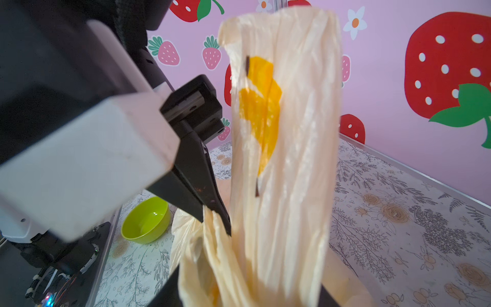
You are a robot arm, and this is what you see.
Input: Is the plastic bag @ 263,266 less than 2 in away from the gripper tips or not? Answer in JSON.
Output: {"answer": true}
